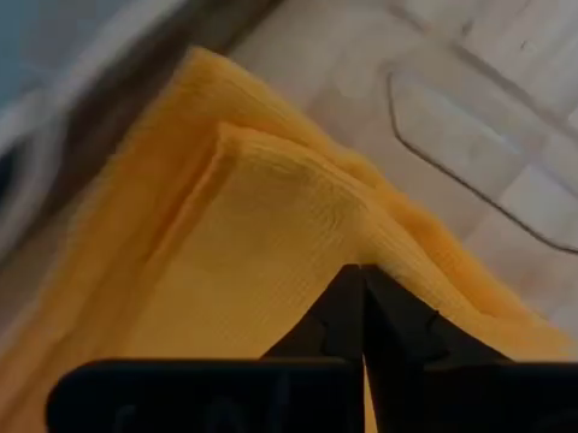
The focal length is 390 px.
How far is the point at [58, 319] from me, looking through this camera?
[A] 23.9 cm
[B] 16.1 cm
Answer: [B] 16.1 cm
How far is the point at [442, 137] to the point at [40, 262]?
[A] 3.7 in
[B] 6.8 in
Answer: [B] 6.8 in
